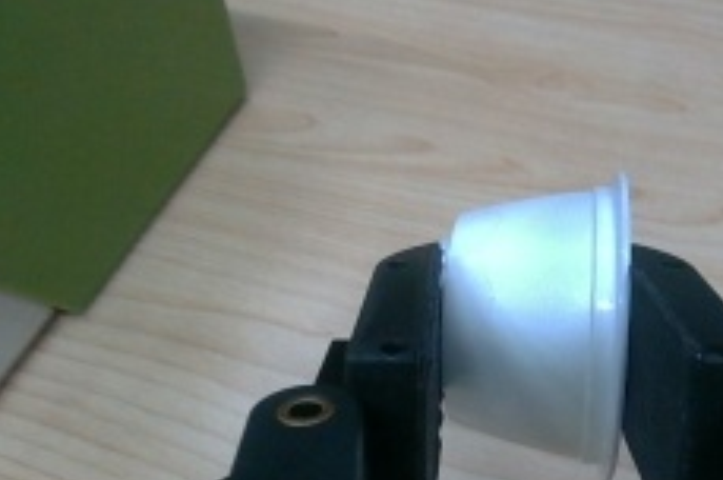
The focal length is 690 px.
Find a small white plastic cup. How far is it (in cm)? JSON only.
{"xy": [538, 251], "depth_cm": 9.6}
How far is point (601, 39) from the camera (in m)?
0.324
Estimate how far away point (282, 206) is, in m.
0.252
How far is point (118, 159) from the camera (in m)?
0.218
